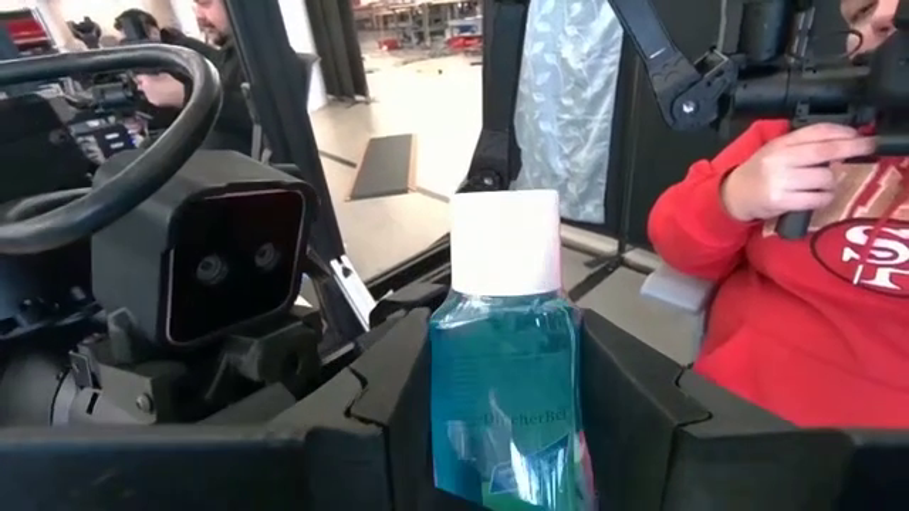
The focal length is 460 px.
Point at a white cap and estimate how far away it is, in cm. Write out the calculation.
Location: (506, 240)
Endpoints: (450, 243), (560, 243)
Size in pixels = 560 - 450 = 110 px
True size ~ 2.3 cm
Distance from the camera = focal length * true size / size in pixels = 460 * 2.3 / 110 = 9.6 cm
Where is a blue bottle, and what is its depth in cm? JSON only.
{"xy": [509, 453], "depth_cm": 8.6}
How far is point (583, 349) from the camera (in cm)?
9.2
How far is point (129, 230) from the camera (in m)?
0.118
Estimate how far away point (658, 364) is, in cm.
7.7
